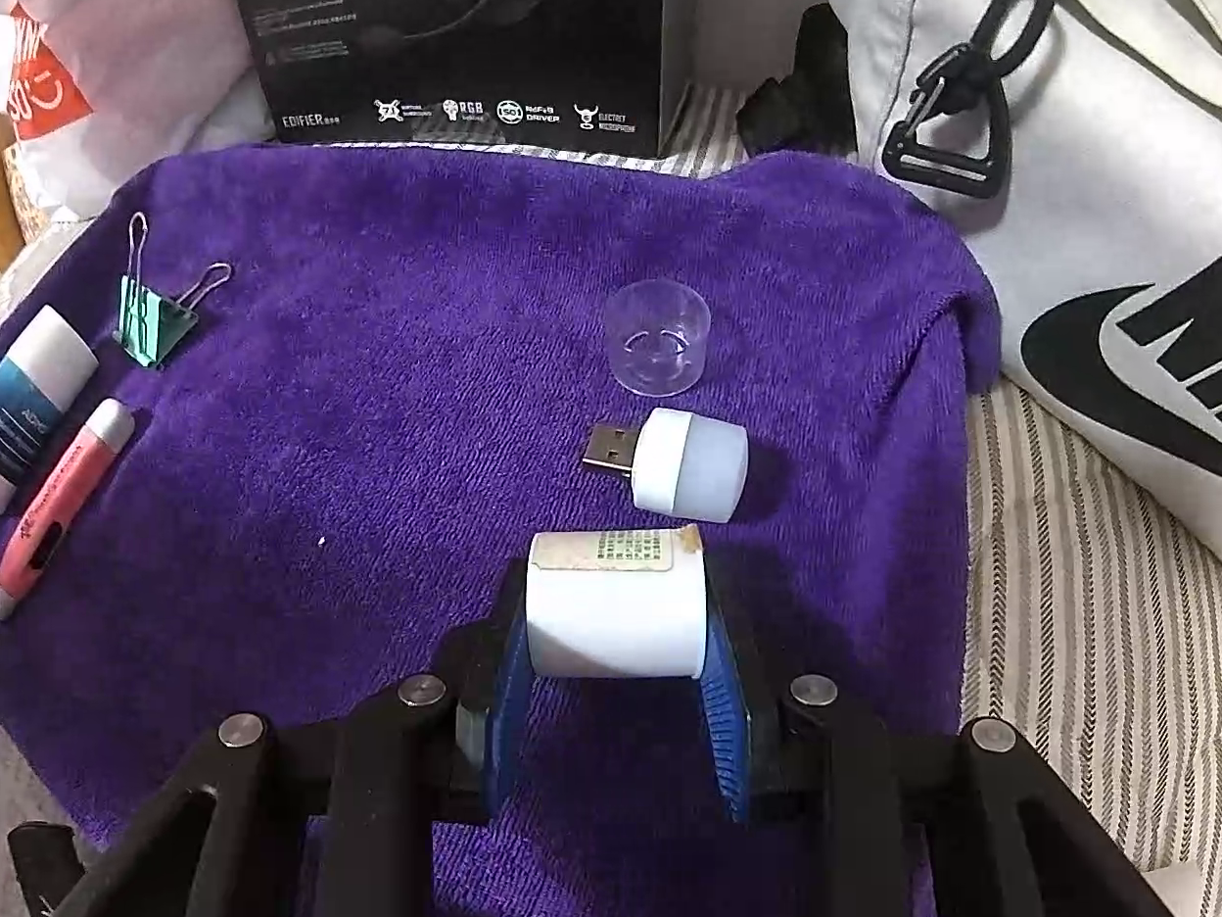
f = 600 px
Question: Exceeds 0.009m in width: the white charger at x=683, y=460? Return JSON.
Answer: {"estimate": true}

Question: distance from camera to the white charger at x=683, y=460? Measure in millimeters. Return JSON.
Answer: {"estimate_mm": 121}

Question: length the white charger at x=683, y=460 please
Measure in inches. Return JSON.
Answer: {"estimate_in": 1.4}

